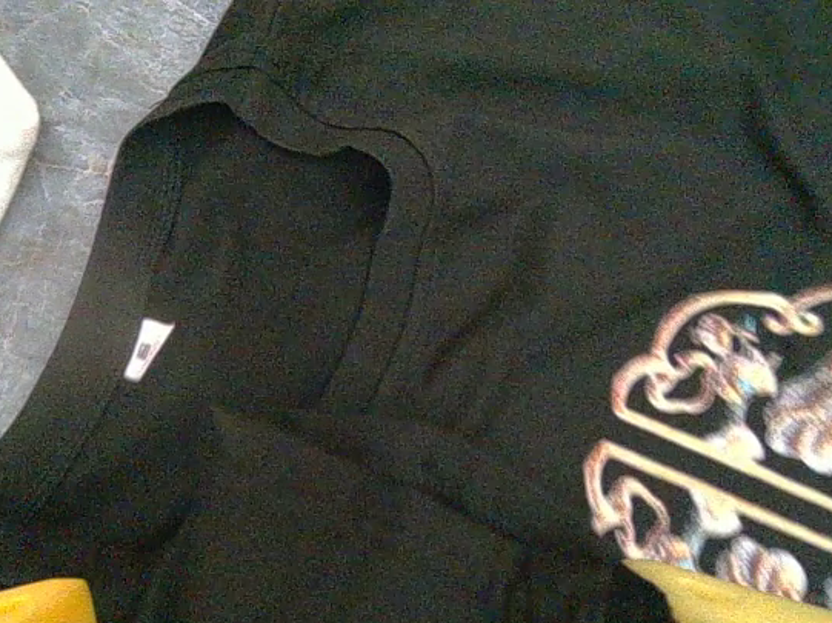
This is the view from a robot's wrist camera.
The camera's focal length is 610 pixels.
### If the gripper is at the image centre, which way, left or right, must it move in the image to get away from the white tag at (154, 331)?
right

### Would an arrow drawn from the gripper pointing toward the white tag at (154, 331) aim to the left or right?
left

